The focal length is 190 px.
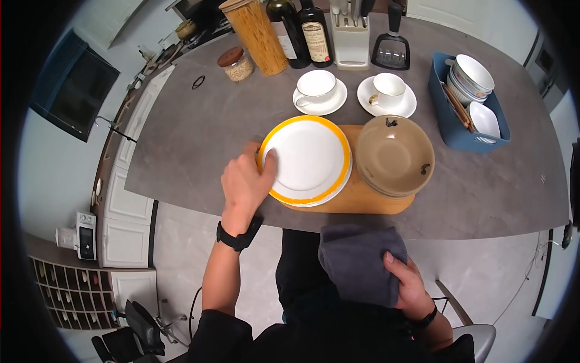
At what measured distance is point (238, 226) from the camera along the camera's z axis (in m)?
0.299

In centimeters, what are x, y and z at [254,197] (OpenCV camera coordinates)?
(-8.0, 2.2, 30.7)

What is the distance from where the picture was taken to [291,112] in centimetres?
44.8

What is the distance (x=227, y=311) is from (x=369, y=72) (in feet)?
2.248

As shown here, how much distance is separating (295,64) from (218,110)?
0.938 feet

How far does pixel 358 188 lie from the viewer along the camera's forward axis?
0.343 meters

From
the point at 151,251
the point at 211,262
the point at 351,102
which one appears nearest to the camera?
the point at 211,262

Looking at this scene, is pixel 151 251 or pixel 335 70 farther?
pixel 151 251

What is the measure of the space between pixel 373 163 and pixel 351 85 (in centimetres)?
26.5

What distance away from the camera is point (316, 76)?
381mm

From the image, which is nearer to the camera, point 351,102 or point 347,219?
point 347,219

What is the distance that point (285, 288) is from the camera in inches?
20.68

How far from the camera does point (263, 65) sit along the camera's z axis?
1.576 feet

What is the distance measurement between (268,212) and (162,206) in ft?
6.535

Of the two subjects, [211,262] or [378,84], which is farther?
[378,84]

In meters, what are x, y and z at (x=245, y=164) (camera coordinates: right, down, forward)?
(-0.098, -0.034, 0.309)

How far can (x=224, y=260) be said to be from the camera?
29.3 centimetres

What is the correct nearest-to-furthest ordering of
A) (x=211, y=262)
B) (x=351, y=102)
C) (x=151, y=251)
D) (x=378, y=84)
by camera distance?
(x=211, y=262), (x=378, y=84), (x=351, y=102), (x=151, y=251)

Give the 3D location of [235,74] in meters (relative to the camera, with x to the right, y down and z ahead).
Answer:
(-0.214, -0.349, 0.490)

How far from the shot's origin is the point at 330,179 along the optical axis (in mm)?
325

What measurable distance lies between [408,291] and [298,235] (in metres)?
0.359

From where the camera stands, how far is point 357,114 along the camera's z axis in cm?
40.7

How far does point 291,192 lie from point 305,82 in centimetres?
25.6
